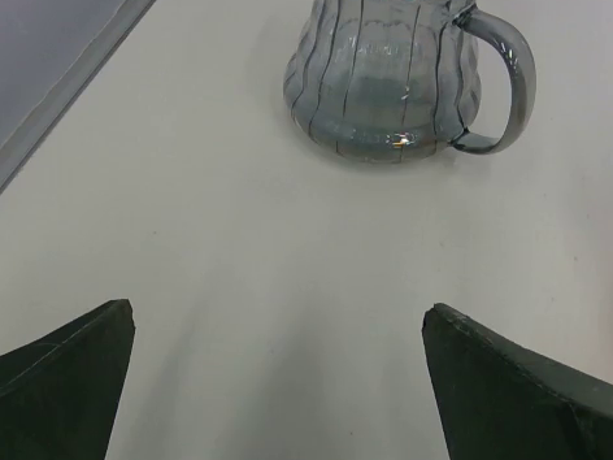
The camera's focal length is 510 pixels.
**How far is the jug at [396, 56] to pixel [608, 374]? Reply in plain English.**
Straight line: 166 mm.

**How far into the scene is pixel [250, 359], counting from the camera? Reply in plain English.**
I'd estimate 221 mm.

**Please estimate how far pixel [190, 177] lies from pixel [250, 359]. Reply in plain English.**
Estimated: 112 mm.

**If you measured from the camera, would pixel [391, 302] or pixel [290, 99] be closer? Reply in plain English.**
I'd say pixel [391, 302].

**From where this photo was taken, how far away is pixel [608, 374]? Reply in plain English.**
Its depth is about 220 mm.

